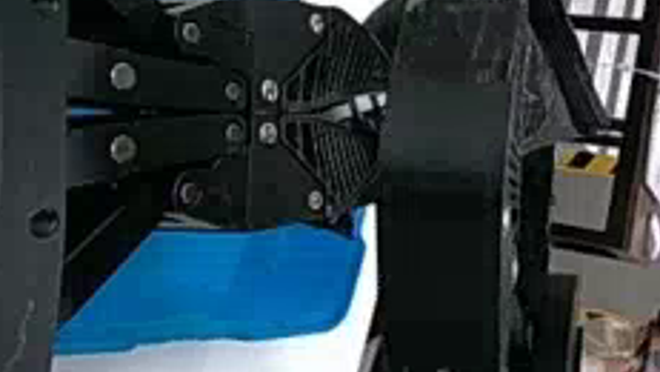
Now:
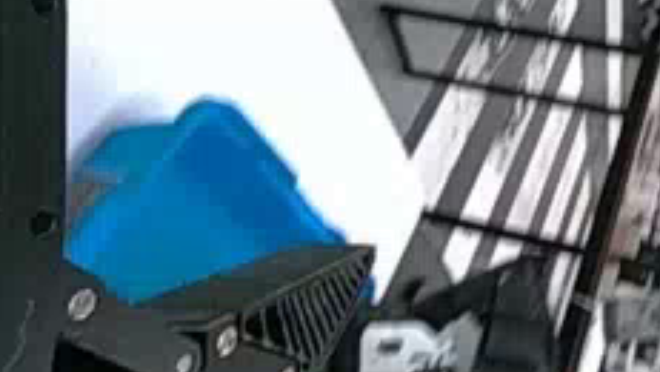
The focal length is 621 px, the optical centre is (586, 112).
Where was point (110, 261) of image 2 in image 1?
hidden
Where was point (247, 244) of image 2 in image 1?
hidden
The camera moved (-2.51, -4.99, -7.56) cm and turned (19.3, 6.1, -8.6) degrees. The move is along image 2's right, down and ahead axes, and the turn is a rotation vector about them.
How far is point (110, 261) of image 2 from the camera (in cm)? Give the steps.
Same point in image 1: hidden, so can't triangulate
Estimated depth ~ 40.4 cm
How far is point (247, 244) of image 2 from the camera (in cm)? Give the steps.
Same point in image 1: hidden, so can't triangulate
Estimated depth ~ 52.1 cm
